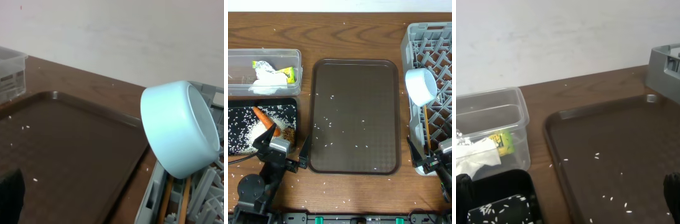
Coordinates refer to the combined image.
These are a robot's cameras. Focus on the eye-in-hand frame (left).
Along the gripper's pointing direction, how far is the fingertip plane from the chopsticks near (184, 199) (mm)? 114 mm
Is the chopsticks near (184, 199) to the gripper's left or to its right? right
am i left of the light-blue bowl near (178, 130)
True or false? true
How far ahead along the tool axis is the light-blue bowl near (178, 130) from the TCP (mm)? 101 mm
